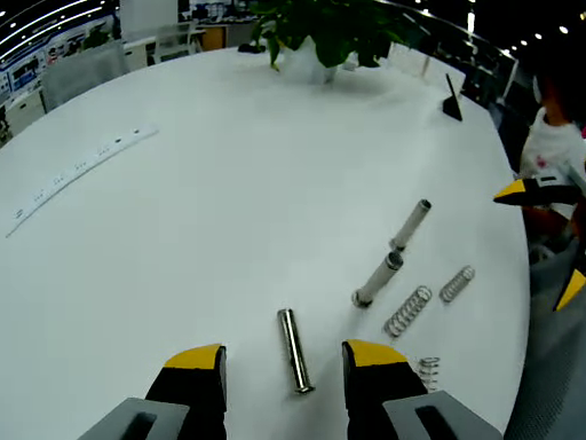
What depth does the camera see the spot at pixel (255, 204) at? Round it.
roughly 24 cm

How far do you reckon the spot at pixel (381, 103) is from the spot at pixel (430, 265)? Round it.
roughly 45 cm

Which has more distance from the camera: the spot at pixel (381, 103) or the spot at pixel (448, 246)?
the spot at pixel (381, 103)

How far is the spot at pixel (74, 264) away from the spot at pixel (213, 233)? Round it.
roughly 15 cm

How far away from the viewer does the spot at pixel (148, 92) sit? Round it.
roughly 45 cm

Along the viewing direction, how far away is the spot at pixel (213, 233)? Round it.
roughly 21 cm

